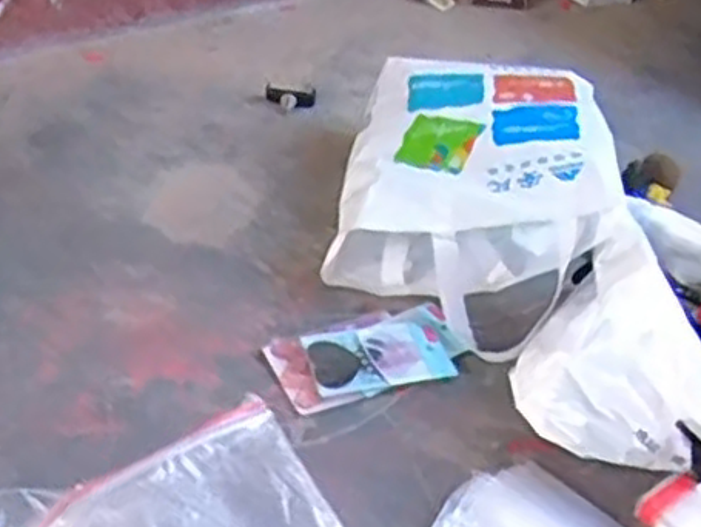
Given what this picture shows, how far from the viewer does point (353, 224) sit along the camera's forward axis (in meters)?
0.985

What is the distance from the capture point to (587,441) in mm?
842

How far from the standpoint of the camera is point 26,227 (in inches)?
41.05

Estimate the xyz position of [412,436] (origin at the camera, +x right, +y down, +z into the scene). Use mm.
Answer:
(55, 155, 868)

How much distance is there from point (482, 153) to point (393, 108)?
0.153 m

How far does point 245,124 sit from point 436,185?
0.366 metres

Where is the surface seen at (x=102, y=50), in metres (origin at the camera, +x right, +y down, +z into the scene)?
(-0.368, -0.316, 1.386)

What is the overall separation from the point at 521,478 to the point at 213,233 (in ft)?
1.456

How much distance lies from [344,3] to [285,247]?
71.1 centimetres

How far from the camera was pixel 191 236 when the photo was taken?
105.9cm

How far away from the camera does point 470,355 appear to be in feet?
3.057

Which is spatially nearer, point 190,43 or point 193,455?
point 193,455

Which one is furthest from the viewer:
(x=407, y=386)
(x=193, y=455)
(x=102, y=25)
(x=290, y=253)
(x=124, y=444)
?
(x=102, y=25)

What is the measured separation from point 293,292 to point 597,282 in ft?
1.029

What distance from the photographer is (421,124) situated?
107.4cm

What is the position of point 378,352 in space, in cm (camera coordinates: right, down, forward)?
(2.6, 8.4, 91.6)

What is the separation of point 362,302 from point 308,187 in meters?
0.227

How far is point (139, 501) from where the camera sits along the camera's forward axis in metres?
0.361

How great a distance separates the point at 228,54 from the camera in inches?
57.65

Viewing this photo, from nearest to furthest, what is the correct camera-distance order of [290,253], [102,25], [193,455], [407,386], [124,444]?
[193,455]
[124,444]
[407,386]
[290,253]
[102,25]

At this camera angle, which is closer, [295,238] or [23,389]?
[23,389]

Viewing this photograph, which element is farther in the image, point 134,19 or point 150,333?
point 134,19

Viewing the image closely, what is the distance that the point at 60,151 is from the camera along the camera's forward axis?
1.180 metres
